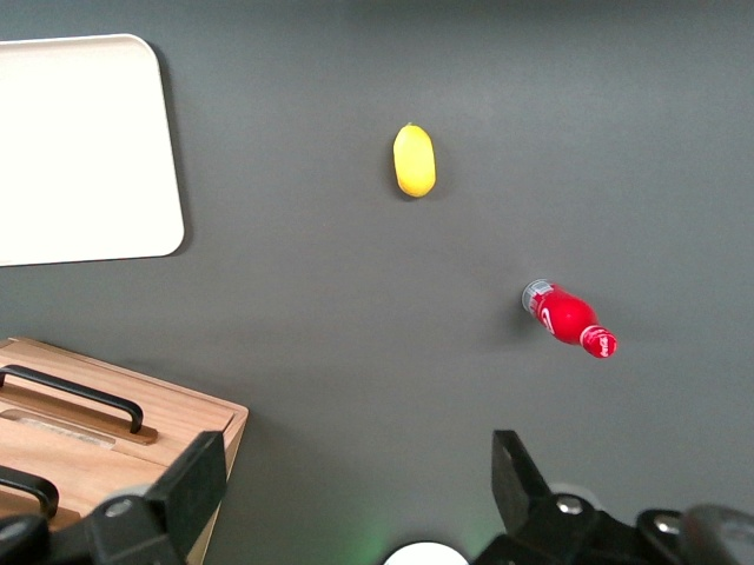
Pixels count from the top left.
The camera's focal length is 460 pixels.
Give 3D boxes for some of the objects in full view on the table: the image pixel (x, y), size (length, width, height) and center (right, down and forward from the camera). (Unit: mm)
red bottle: [567, 317], [41, 40, 183], [204, 32, 510] mm
yellow mango: [414, 157], [82, 45, 45], [44, -145, 542] mm

